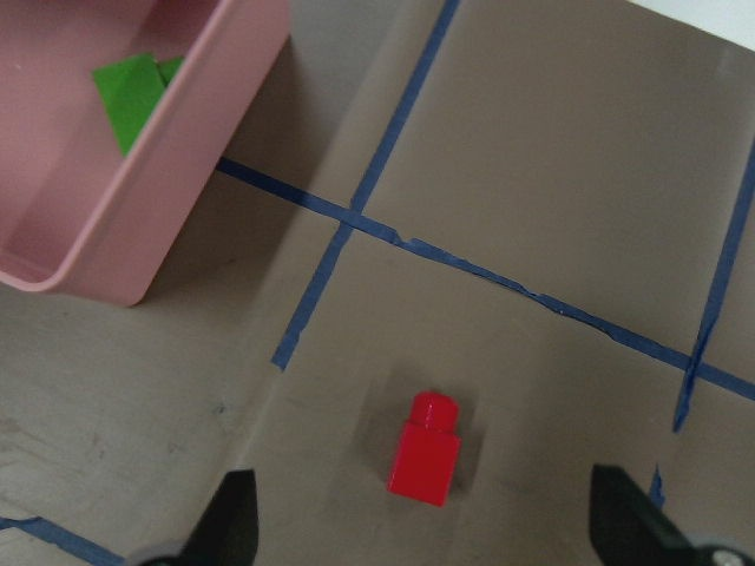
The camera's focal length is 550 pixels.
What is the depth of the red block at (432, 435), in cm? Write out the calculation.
Actual size ≈ 5.6 cm
Edge pixels: (414, 497), (444, 396)
Apparent size = sqrt((444 - 414)^2 + (497 - 396)^2) = 105 px
Distance = focal length * actual size / apparent size = 550 * 5.6 / 105 = 29.3 cm
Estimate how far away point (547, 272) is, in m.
0.35
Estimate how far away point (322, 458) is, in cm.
31.9
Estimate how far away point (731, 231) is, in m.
0.36
